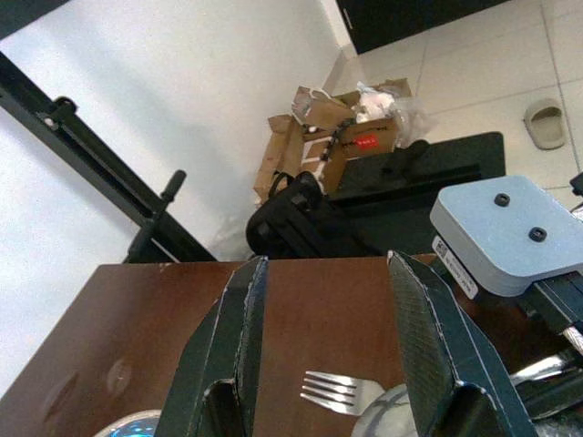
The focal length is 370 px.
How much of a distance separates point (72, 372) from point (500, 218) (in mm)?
444

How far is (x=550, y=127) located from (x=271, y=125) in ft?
2.949

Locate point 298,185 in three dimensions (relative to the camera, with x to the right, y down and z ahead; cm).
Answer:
(1.4, -8.8, 97.5)

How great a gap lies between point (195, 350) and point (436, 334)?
0.161 feet

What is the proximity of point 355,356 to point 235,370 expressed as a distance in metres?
0.209

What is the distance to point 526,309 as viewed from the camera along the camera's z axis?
20.1 cm

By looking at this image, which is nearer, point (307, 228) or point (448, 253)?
point (448, 253)

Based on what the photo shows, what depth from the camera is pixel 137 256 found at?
738 millimetres

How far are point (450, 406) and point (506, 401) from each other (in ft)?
0.035

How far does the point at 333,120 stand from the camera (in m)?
1.288

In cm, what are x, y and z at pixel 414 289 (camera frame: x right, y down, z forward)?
(3.0, 1.7, 8.9)

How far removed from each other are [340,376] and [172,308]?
21.4 centimetres

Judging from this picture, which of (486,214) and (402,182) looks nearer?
(486,214)

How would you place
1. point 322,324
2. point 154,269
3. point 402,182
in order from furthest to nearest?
1. point 402,182
2. point 154,269
3. point 322,324

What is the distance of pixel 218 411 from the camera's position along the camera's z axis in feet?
0.217

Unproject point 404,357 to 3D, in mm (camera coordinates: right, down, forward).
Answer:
(28, 36, 93)

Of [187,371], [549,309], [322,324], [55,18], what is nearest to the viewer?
[187,371]

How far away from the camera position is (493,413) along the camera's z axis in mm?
60

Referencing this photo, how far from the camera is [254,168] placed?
1.287 metres

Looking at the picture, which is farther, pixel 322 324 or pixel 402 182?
pixel 402 182

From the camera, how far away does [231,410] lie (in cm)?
6.8

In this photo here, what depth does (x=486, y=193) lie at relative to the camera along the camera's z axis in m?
0.199

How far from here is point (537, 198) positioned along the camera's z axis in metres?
0.193
